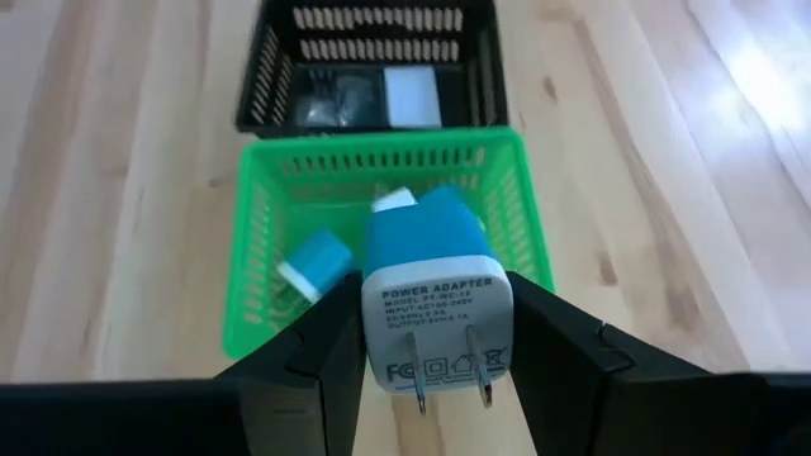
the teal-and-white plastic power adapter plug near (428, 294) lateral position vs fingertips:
Left: 0.2 inches.
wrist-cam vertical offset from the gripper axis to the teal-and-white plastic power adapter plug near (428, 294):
Up: 0.5 inches.
